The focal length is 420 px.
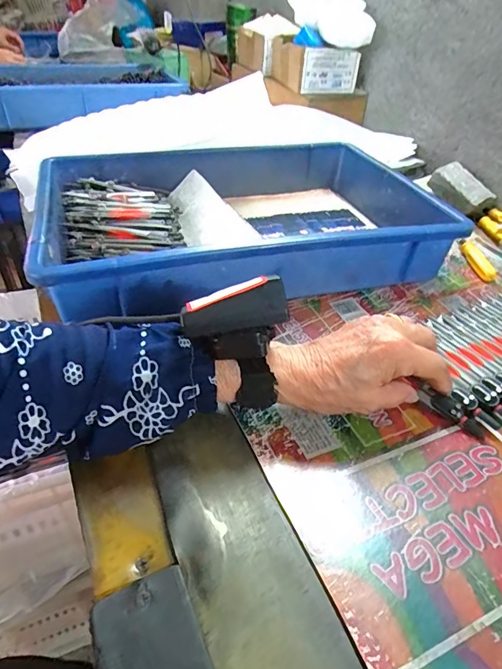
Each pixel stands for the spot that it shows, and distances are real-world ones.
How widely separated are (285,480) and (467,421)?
0.153m

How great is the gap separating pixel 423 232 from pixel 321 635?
352 mm

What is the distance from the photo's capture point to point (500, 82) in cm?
56.7

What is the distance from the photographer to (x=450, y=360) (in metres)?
0.370

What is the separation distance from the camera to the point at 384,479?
0.288 meters

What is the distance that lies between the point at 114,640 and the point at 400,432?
0.739ft

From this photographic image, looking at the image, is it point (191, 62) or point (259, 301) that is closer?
point (259, 301)

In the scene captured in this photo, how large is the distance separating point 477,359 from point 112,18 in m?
1.590

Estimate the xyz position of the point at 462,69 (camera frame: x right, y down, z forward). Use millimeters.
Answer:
(307, -384, 611)

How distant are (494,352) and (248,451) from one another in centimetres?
24.2

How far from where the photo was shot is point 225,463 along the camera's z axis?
0.290m

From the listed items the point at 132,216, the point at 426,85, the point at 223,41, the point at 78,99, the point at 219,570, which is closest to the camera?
the point at 219,570

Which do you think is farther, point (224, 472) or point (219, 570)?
point (224, 472)

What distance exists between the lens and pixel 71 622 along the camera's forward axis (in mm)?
433

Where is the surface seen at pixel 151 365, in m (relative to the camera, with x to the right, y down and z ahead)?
(-0.062, 0.019, 0.262)

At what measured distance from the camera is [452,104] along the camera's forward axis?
0.638m

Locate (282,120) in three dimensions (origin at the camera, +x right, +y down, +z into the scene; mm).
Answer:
(45, -309, 607)

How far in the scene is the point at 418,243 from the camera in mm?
429

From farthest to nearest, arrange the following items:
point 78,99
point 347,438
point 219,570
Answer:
point 78,99
point 347,438
point 219,570

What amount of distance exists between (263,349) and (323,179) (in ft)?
1.512

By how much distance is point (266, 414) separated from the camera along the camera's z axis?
327 mm

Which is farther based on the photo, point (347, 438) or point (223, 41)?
point (223, 41)

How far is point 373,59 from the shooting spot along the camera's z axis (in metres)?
0.749
